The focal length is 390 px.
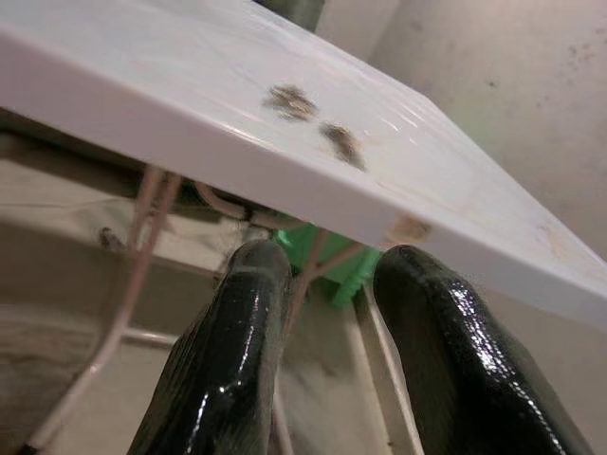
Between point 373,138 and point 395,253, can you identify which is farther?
point 373,138

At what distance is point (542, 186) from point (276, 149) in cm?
87.6

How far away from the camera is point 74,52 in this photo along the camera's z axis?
20.1cm

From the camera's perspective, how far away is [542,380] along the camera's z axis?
5.8 cm

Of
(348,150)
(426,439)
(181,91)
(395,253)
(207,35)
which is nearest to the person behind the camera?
(426,439)

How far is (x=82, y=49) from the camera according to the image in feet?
0.693

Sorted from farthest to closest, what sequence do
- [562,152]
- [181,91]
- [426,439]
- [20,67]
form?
[562,152], [181,91], [20,67], [426,439]

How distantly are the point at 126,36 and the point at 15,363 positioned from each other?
795mm

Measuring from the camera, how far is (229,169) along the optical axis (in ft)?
0.746

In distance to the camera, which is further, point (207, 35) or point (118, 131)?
point (207, 35)

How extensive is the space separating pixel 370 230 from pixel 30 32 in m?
0.223

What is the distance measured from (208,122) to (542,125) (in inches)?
38.74

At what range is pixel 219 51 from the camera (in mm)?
364

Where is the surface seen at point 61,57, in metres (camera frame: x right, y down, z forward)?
(-0.124, -0.085, 0.189)

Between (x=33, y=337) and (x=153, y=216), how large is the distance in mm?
390

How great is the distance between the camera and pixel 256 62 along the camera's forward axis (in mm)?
404

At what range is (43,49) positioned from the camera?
0.186 m

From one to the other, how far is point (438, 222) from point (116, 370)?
2.662 feet

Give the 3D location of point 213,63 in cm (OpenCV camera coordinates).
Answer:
(-8.1, -14.0, 32.5)

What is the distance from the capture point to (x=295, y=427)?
2.959ft

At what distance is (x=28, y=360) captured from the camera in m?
0.779

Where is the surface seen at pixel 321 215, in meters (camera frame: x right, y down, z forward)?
(0.008, -0.008, 0.255)

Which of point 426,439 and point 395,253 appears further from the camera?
point 395,253
